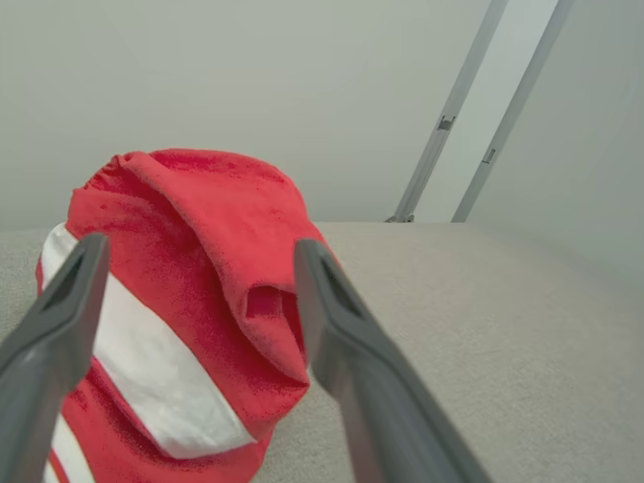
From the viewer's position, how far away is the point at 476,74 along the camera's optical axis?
48.68 inches

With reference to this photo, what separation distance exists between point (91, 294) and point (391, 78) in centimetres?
105.8

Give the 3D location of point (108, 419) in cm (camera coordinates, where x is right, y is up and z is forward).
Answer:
(-8.7, -7.4, 18.0)

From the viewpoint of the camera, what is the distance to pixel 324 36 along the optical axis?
88.0cm

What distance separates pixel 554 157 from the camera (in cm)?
112.0

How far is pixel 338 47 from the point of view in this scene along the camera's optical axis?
3.003ft

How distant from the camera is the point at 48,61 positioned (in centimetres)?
57.3

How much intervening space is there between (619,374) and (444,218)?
836 mm

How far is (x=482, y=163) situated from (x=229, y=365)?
115.8 cm

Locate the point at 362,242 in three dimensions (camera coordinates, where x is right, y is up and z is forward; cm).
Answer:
(4.6, -0.1, 61.6)

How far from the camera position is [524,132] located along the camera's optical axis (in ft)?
3.855

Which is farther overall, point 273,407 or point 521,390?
point 521,390

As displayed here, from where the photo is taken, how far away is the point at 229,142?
854 mm

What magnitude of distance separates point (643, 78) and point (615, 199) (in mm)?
222

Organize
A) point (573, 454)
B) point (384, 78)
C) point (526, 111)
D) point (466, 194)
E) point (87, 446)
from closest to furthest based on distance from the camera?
point (87, 446) → point (573, 454) → point (384, 78) → point (526, 111) → point (466, 194)

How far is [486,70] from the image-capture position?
1.219m

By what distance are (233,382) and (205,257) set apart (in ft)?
0.196

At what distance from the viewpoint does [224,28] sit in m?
0.733

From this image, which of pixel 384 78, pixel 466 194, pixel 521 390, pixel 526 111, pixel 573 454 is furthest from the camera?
pixel 466 194

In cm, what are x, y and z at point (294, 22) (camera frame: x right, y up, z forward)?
(-4.8, 38.3, 81.7)

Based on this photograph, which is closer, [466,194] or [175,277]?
[175,277]

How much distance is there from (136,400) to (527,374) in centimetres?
37.3

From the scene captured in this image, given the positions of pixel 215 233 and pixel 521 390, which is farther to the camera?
pixel 521 390
